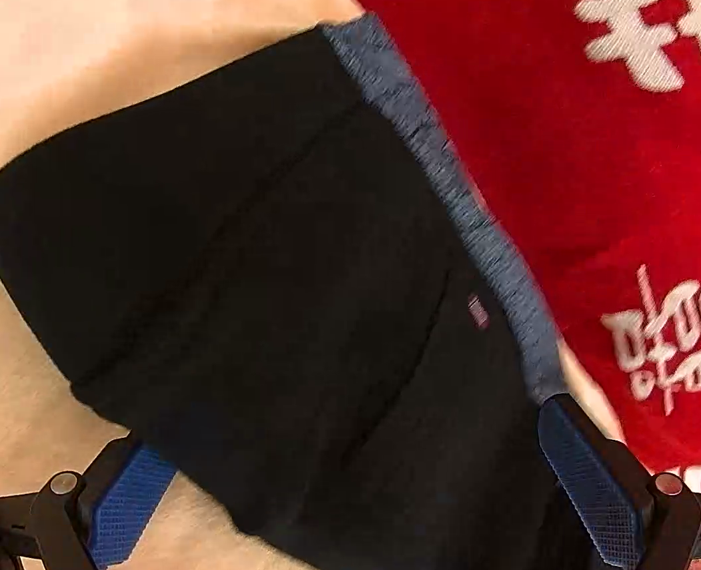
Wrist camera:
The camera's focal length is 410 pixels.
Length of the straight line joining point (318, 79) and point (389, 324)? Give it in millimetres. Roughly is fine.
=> 91 millimeters
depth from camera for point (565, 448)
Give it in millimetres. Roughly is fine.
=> 89 millimeters
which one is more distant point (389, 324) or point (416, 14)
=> Point (416, 14)
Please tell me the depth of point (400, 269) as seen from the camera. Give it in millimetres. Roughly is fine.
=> 150 millimeters
